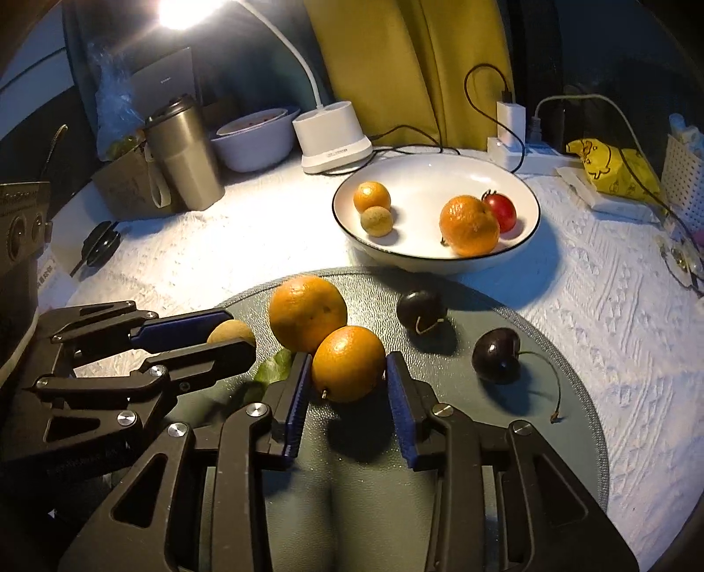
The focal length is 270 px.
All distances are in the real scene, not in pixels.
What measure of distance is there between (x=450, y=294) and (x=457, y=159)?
0.565ft

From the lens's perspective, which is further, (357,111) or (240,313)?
(357,111)

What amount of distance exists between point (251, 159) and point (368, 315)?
0.32 metres

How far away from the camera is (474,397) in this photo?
0.12 m

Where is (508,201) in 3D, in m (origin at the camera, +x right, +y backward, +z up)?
(0.125, -0.179, 0.068)

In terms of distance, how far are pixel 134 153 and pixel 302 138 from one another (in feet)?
0.84

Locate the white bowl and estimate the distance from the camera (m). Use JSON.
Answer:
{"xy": [519, 243], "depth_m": 0.148}

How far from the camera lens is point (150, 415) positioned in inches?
2.71

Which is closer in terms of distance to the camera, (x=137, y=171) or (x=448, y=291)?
(x=448, y=291)

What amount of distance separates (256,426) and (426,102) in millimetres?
407

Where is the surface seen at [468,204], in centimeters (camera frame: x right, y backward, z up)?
(8.0, -16.2, 5.6)

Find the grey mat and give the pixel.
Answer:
(576, 433)

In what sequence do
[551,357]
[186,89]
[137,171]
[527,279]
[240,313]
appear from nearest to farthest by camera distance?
1. [551,357]
2. [527,279]
3. [240,313]
4. [137,171]
5. [186,89]

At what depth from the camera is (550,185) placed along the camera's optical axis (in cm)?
23.7

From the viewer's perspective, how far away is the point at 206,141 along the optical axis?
29.0 centimetres

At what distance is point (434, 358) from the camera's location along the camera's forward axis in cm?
14.1

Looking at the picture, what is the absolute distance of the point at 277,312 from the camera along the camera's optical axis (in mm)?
135

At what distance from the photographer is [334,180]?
0.32 m

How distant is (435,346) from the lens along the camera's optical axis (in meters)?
0.14
